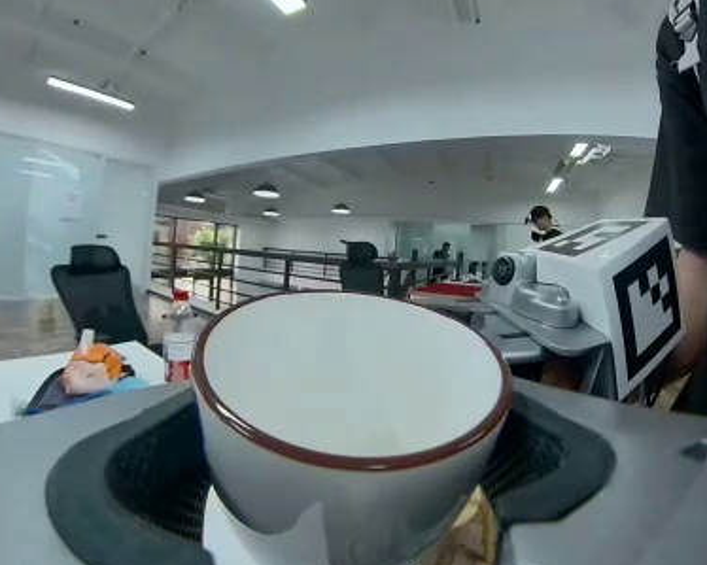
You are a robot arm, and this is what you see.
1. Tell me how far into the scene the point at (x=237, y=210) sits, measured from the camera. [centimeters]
Around 493.4 centimeters
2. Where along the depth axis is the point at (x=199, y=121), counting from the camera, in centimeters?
Around 369.1 centimeters
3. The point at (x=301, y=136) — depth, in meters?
Around 2.906 meters
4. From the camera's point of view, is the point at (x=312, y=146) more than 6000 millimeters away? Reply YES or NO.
NO
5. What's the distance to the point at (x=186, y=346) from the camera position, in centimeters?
Around 53.2 centimeters
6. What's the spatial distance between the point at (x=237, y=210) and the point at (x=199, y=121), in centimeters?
Around 172.6 centimeters
